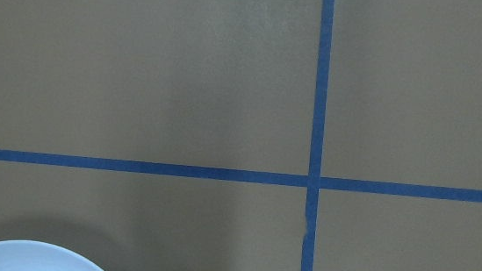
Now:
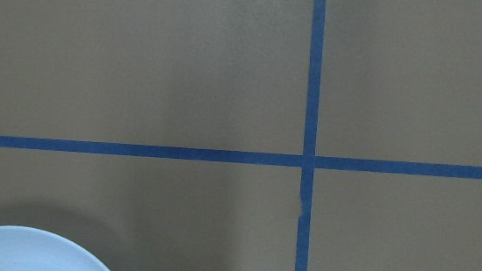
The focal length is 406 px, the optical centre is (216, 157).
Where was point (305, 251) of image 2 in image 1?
[308, 269]
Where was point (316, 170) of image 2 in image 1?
[321, 190]
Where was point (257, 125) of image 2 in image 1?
[264, 146]
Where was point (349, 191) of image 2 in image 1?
[353, 211]
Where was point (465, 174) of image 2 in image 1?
[465, 197]
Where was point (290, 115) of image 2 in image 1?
[296, 136]
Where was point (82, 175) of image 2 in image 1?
[92, 191]
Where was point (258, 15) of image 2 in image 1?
[266, 39]
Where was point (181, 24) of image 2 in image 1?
[191, 45]
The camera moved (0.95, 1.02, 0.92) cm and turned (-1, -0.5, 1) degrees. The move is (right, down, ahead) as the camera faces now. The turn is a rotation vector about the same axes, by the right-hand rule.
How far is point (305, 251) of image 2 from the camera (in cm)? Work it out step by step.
Match in image 1: (308, 269)
Lens distortion: small
Corrected for the turn = (308, 269) rotated by (1, 0.5, -1) degrees = (313, 260)
Parallax in y = 260 − 251 = 9 px, too small to triangulate
Estimated depth ≈ 33.4 cm
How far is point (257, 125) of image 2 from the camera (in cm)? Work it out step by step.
Match in image 1: (264, 146)
Lens distortion: small
Corrected for the turn = (264, 146) rotated by (1, 0.5, -1) degrees = (267, 138)
Parallax in y = 138 − 125 = 13 px
Pixels from centre = 138 − 157 = -19 px
Depth = (focal length × move down − pixels from centre × move ahead) ÷ parallax = (406 × 1.02 − (-19) × 0.92) ÷ 13 = (414.12 − (-17.48)) ÷ 13 = 431.6 ÷ 13 = 33.2 cm
